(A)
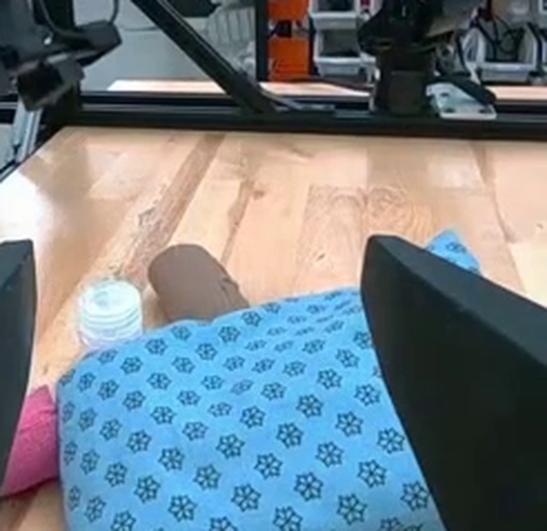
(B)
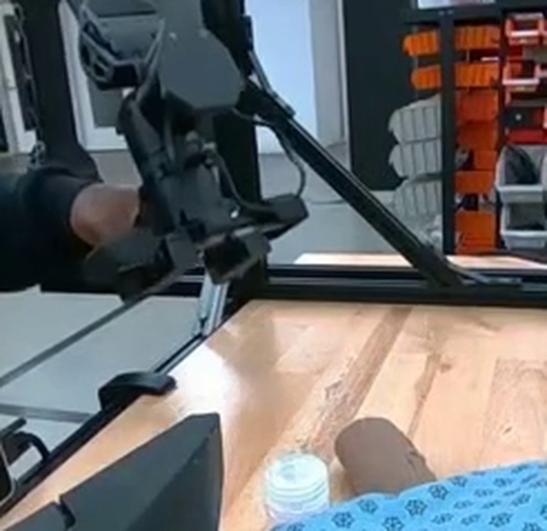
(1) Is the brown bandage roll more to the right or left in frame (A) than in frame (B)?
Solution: Left
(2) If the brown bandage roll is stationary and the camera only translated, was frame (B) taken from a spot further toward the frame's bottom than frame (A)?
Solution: No
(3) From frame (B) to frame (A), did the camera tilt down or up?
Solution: Down
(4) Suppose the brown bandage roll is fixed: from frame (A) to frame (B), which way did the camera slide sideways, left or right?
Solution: Left
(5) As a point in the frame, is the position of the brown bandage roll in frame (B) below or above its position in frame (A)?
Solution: Below
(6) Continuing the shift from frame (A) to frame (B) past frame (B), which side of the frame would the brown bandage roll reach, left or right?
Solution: Right
